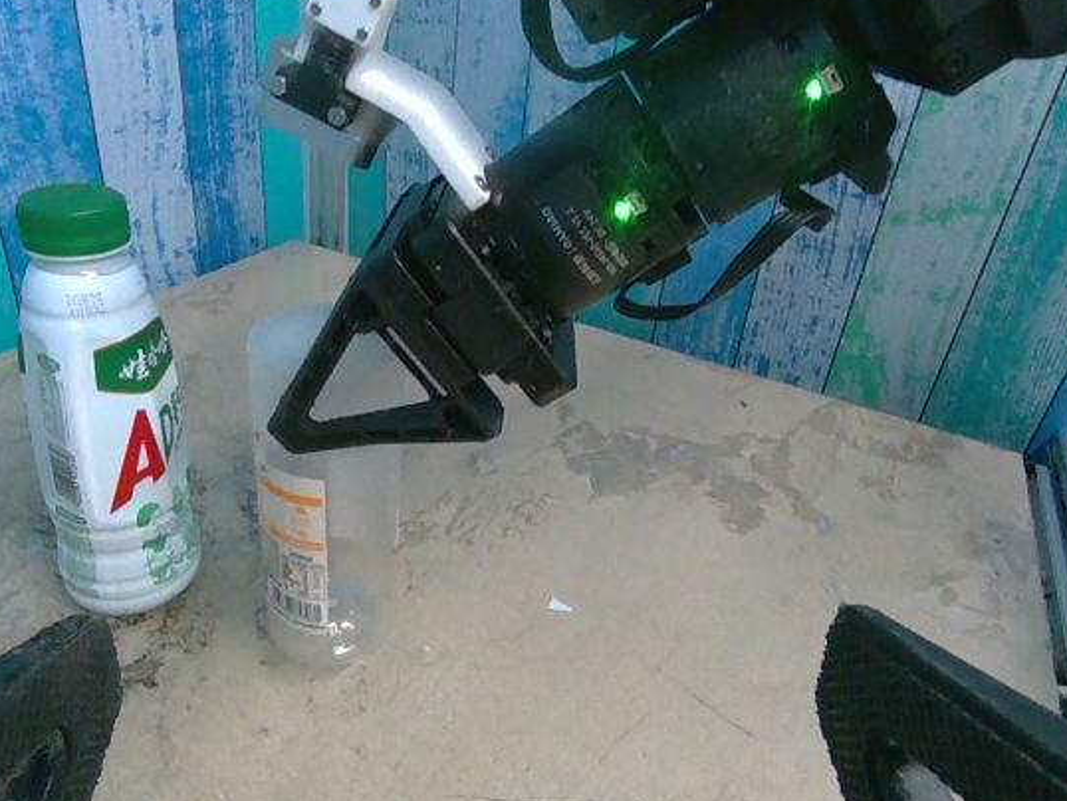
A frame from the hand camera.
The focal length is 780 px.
I need the length of the white bottle at (94, 347). (in cm) Round it. Answer: 20
So how far away from us is the dark green cap in this picture? (in cm) Round it. Answer: 29
If you measured straight from the dark green cap at (64, 219) to the white bottle at (94, 347) with a ruler, what would you get? (in cm) Round it. Answer: 5
